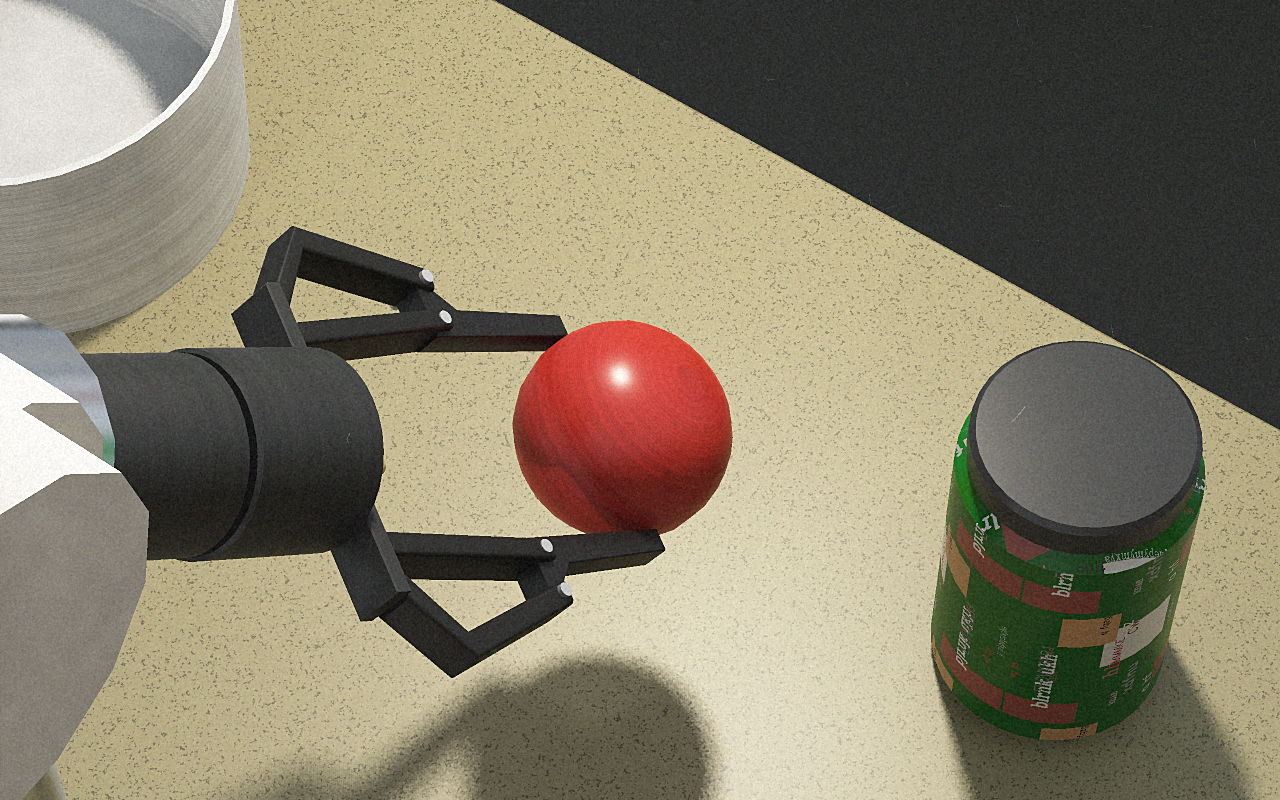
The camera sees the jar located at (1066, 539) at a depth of 45.6in.
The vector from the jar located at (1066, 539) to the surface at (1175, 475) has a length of 1.6in.
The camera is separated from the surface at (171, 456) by 39.7in.
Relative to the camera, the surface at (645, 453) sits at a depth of 45.6in.
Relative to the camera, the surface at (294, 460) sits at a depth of 41.1in.
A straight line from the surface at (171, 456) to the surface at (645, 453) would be 7.7in long.
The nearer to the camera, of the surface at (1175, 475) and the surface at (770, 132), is the surface at (1175, 475).
